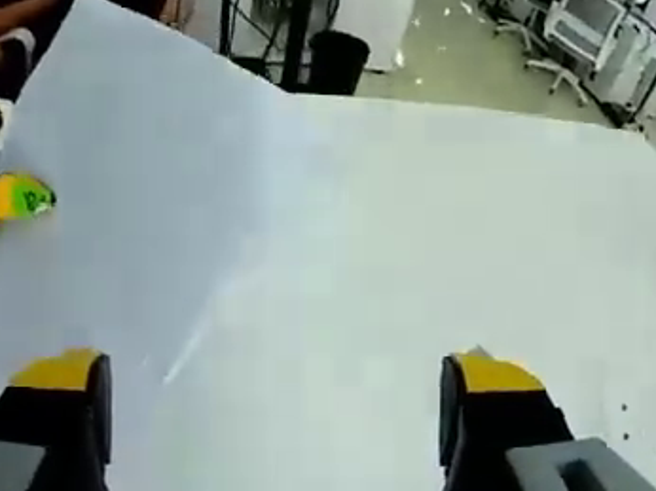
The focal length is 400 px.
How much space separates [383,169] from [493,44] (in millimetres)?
3137

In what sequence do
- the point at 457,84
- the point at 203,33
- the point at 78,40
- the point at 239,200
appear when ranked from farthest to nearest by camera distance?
the point at 457,84 → the point at 203,33 → the point at 78,40 → the point at 239,200

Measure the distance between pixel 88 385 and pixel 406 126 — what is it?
486 millimetres

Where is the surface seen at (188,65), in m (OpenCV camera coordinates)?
(-0.063, -0.082, 0.161)

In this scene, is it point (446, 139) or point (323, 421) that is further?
point (446, 139)

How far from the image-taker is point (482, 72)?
241.3 cm

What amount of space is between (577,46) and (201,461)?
120.48 inches

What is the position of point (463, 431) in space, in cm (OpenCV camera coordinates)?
(3.2, 4.3, 8.1)

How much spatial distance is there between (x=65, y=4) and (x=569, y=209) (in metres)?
1.19

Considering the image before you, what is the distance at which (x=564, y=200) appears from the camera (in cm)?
48.6

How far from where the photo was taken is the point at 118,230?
0.17 meters

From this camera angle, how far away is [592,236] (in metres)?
0.46

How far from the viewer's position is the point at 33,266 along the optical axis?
192mm

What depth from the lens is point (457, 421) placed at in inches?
3.48

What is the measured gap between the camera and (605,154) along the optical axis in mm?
604

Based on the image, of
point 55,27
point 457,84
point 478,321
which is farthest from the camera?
point 457,84

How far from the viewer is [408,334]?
1.073 ft

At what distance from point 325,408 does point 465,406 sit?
207mm

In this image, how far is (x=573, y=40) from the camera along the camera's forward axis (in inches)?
85.02

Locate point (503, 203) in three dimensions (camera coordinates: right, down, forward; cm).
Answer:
(21.4, -4.3, 45.1)

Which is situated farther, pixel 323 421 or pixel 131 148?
pixel 323 421

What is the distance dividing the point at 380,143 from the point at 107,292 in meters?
0.37

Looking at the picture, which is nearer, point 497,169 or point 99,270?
point 99,270
